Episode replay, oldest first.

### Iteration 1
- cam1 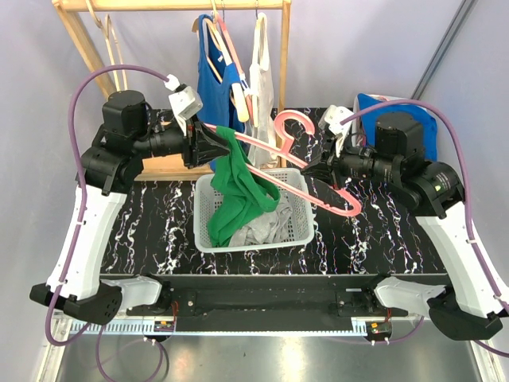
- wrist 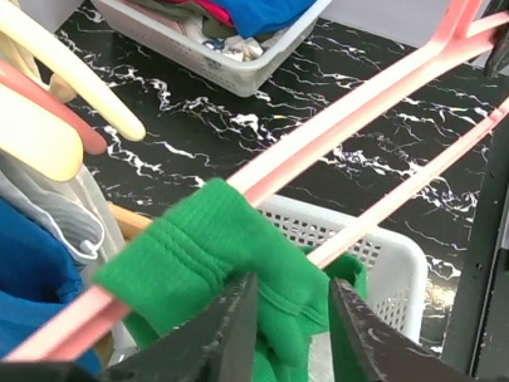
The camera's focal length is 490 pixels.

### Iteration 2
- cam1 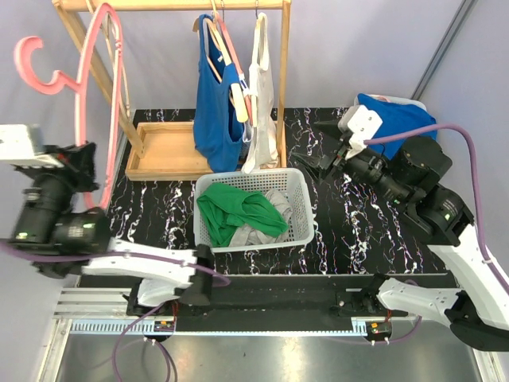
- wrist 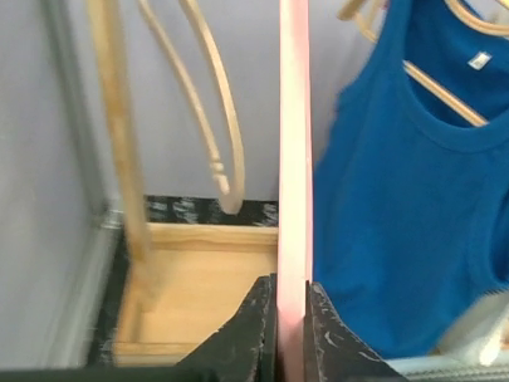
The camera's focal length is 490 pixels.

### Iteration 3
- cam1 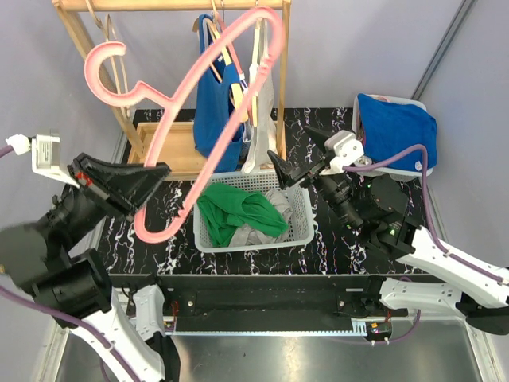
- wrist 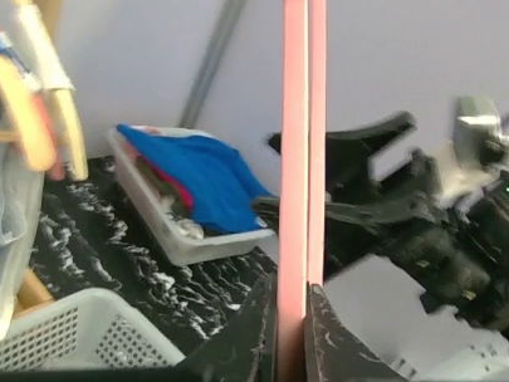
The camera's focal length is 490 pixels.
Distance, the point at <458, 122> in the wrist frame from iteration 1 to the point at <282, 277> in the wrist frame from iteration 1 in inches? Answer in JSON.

{"answer_in": 25.8}

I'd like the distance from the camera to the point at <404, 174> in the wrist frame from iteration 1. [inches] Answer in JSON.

{"answer_in": 26.8}

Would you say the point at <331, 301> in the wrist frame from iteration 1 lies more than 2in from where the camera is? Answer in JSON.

{"answer": true}

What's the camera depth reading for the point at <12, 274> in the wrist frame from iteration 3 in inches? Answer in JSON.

{"answer_in": 20.7}

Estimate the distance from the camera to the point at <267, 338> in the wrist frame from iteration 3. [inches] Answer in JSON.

{"answer_in": 3.8}

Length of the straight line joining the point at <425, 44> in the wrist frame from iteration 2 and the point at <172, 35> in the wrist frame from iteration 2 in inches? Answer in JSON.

{"answer_in": 14.6}

